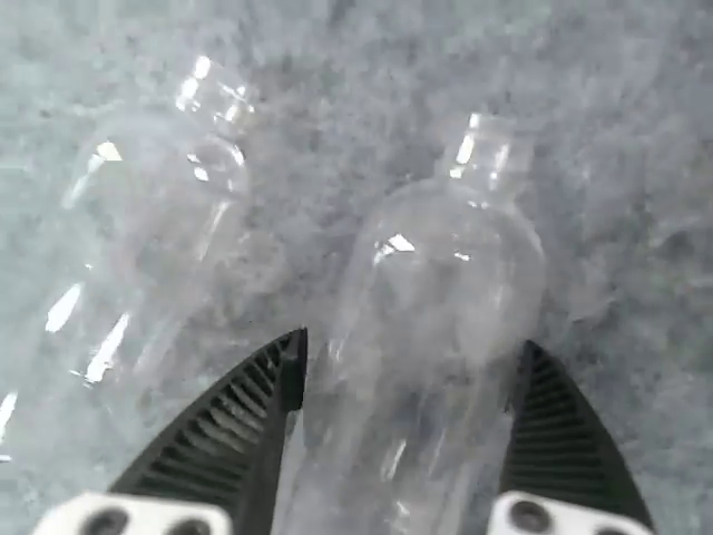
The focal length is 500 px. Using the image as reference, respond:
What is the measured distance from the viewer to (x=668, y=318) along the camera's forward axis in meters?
0.155

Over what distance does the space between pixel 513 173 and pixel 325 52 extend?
80mm

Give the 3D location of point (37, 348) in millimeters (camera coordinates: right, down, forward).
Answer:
(-124, 30, 190)

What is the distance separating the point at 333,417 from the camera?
0.168 m

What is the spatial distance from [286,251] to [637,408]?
0.410 feet

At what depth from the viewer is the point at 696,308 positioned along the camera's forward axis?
0.153 metres

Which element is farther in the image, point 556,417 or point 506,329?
point 506,329

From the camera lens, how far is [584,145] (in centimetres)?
16.4

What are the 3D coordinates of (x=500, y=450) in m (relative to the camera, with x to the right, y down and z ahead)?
(0.041, 0.056, 0.154)

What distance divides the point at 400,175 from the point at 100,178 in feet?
0.376

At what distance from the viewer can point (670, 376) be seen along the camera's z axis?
15.4cm

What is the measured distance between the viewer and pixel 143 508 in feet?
0.249

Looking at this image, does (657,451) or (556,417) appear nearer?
(556,417)

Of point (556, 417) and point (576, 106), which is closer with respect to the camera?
point (556, 417)

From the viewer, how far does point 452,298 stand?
0.166 m

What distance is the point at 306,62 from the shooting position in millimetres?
185

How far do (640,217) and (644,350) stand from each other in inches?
1.63

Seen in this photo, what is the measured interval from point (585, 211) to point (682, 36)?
64 mm

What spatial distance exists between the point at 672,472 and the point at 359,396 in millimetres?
97

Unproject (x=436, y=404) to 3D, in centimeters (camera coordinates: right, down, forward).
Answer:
(2.2, 4.4, 16.2)

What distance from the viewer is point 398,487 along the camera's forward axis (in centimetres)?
15.8
